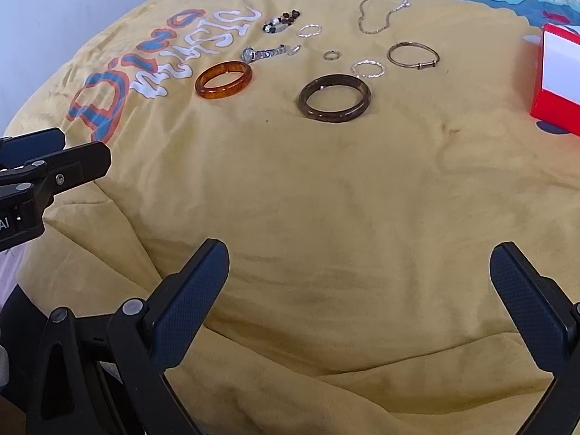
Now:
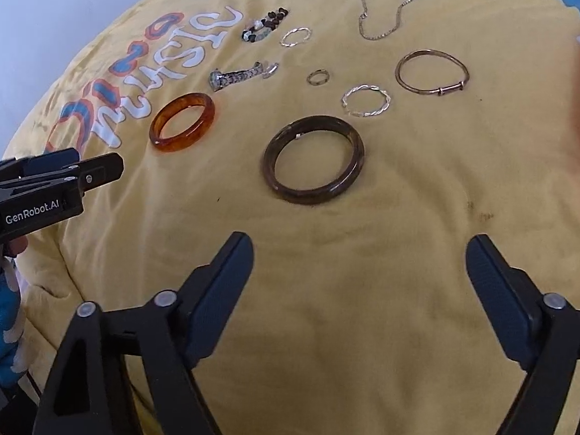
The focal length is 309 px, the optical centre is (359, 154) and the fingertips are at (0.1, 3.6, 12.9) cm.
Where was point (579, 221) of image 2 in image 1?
[520, 139]
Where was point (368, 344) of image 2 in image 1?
[382, 199]
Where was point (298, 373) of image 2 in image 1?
[334, 220]
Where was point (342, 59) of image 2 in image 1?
[347, 45]
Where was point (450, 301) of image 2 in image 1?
[433, 175]
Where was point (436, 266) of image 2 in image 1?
[422, 157]
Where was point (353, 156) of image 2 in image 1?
[364, 95]
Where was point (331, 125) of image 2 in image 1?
[345, 80]
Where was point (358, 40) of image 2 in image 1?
[359, 34]
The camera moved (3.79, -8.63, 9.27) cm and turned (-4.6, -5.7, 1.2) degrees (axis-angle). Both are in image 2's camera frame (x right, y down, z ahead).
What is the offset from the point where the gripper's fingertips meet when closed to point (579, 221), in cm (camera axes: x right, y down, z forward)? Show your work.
Same point in image 1: (520, 139)
Lens distortion: too large to triangulate
Depth ≈ 16.6 cm
Right of the camera ≈ 14.9 cm
Down from the camera ≈ 4.5 cm
From the fingertips = (right, down, depth) - fingertips = (14.9, 4.5, 16.6) - (0.1, 3.6, 12.9) = (14.8, 0.9, 3.7) cm
Between the fingers? no
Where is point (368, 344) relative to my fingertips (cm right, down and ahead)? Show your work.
Same point in image 1: (382, 199)
Lens distortion: too large to triangulate
Depth ≈ 14.1 cm
Right of the camera ≈ 0.5 cm
Down from the camera ≈ 10.1 cm
From the fingertips = (right, down, depth) - fingertips = (0.5, 10.1, 14.1) - (0.1, 3.6, 12.9) = (0.4, 6.5, 1.2) cm
Between the fingers? no
